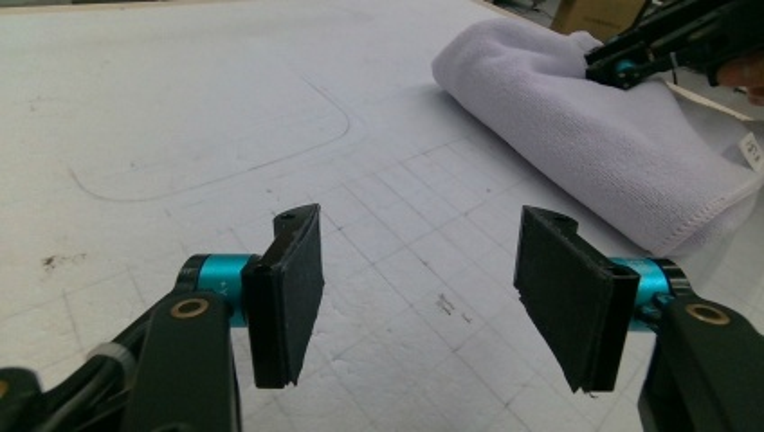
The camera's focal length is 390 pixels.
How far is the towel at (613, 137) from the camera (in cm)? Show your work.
Physical size ≈ 18.4 cm
Edge pixels: (473, 25), (729, 230)
Size in pixels = √((729 − 473)² + (230 − 25)²) = 328 px
Distance from the camera = focal length × physical size / size in pixels = 390 × 18.4 / 328 = 21.9 cm
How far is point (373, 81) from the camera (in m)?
0.29
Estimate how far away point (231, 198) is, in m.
0.18
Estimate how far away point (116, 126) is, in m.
0.20
